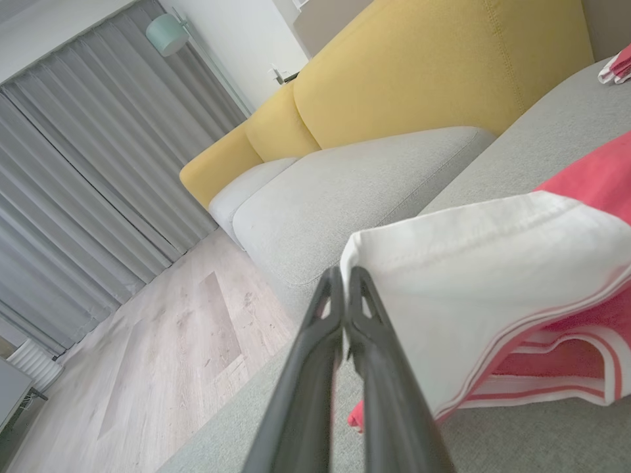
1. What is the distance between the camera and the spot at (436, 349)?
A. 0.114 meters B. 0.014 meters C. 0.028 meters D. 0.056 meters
A.
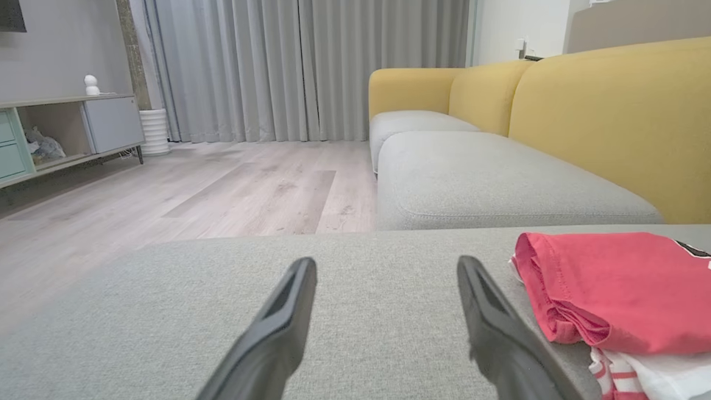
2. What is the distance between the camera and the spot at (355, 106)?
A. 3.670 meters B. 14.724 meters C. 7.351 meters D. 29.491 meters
A.
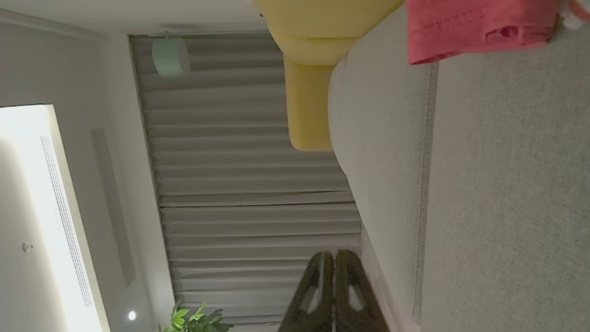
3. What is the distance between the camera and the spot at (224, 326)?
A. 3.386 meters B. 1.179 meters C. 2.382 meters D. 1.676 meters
A.
